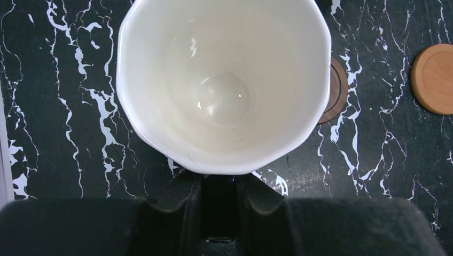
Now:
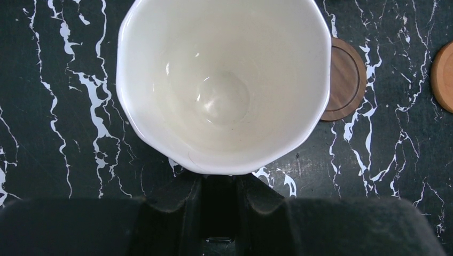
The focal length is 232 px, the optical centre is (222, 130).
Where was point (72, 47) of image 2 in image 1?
[84, 68]
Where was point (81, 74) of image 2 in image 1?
[92, 90]
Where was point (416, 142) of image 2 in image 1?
[403, 141]
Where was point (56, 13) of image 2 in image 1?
[72, 40]
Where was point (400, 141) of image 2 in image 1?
[386, 141]
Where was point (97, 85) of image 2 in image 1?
[105, 99]
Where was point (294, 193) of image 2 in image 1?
[285, 192]
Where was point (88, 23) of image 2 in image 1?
[98, 47]
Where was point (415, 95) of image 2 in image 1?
[397, 98]
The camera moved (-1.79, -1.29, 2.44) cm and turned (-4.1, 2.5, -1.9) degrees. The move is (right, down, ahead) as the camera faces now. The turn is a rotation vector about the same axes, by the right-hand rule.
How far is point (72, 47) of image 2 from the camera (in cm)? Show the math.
Match in image 1: (84, 68)
Lens distortion: small
Without the rotation = (84, 68) rotated by (4.1, -2.5, 1.9) degrees = (69, 43)
Shift in y = 43 − 47 = -4 px, too small to triangulate
Estimated depth ≈ 20.8 cm
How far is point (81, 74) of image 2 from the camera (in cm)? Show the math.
Match in image 1: (92, 90)
Lens distortion: small
Without the rotation = (92, 90) rotated by (4.1, -2.5, 1.9) degrees = (78, 67)
Shift in y = 67 − 74 = -7 px, too small to triangulate
Estimated depth ≈ 21.1 cm
